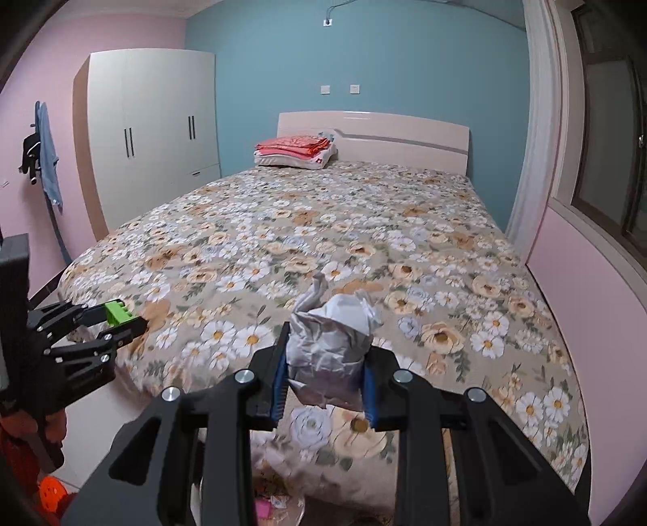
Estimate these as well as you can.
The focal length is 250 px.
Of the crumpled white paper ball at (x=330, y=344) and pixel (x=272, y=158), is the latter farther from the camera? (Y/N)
Y
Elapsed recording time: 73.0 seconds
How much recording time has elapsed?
73.0 seconds
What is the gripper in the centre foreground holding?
It is holding a crumpled piece of white, paper-like material.
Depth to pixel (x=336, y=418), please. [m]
0.30
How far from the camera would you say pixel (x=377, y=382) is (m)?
0.08
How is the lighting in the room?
Bright and fairly even
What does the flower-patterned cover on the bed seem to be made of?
It seems to be made of fabric.
